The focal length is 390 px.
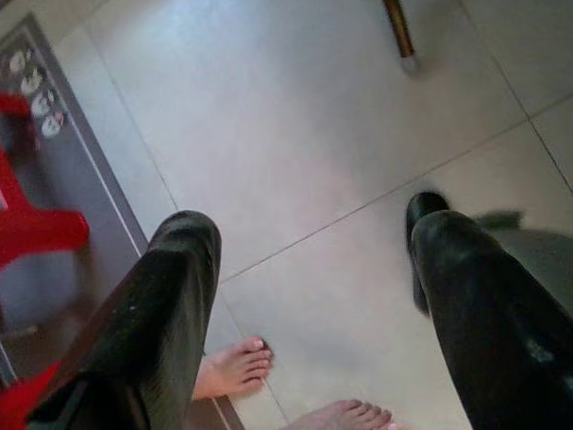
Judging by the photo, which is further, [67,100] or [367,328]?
[67,100]

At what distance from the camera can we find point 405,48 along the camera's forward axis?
1.852ft

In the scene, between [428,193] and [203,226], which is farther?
[428,193]

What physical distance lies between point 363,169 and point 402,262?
0.532 feet

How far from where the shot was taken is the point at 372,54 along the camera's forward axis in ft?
2.009

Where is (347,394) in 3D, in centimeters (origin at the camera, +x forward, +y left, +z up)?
(65.4, -10.4, -30.5)

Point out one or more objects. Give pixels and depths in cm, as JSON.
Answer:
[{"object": "thin metal leg", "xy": [398, 28], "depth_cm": 54.2}]

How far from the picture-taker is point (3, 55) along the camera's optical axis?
80.4 centimetres

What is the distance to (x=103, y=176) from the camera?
0.749 m

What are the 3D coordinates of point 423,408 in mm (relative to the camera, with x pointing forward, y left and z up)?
(625, -223, -316)

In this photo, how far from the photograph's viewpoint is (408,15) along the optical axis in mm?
594

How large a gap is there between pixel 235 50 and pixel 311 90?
0.154 metres

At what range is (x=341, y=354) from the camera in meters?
0.658

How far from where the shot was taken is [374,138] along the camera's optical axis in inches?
24.51

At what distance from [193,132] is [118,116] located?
16.1 cm

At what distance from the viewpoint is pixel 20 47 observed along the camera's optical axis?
0.790 meters

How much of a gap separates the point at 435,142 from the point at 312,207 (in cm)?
22.0
